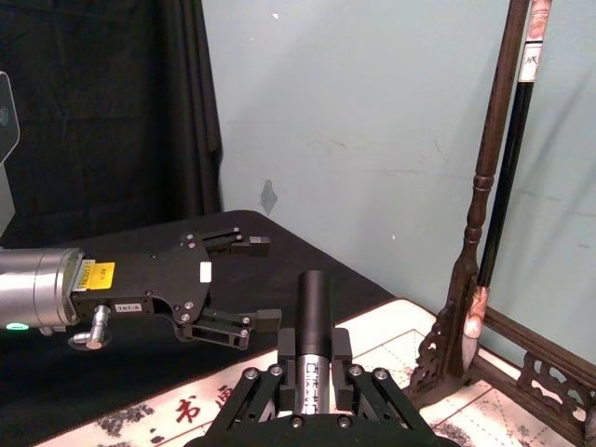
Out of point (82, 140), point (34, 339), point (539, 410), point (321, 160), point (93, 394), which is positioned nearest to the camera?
point (539, 410)

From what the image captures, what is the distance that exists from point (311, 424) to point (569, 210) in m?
0.303

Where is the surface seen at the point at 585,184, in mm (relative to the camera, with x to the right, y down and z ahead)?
(230, -31, 289)

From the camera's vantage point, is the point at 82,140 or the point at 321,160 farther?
the point at 82,140

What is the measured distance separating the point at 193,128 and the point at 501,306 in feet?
2.329

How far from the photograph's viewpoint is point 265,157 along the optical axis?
0.707 meters

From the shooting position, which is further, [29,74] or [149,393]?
[29,74]

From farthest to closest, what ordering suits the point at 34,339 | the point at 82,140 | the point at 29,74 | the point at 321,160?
the point at 82,140, the point at 29,74, the point at 321,160, the point at 34,339

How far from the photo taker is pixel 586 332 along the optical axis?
308 millimetres

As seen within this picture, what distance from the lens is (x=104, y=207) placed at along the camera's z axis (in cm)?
81.8

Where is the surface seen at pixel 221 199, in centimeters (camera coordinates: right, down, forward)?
(-19.1, -6.1, 93.7)

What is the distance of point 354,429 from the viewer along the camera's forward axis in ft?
0.351

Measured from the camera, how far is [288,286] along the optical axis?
19.80 inches

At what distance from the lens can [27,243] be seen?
74.5 cm

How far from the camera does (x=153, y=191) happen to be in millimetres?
878

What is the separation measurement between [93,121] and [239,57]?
335 millimetres

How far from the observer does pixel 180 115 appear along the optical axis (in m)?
0.819

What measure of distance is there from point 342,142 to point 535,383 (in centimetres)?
36.6

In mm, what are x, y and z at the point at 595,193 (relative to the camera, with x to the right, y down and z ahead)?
(235, -24, 285)

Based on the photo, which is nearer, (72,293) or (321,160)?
(72,293)

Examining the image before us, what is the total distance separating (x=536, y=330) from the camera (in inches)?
13.54

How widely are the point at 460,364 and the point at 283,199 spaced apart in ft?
1.465

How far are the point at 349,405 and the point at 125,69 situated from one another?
834 millimetres
